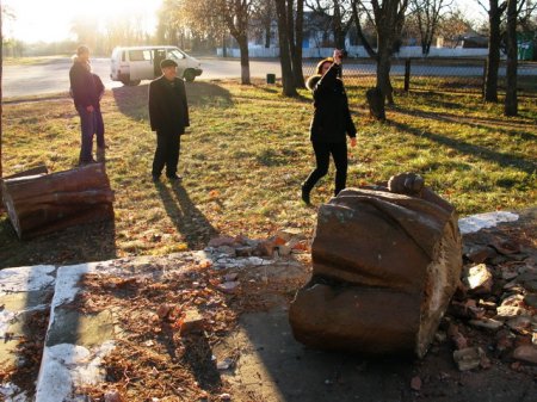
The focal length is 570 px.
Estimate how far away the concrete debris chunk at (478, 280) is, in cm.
394.1
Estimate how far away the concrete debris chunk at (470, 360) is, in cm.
312.9
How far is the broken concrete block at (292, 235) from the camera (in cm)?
550.0
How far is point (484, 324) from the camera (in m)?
3.42
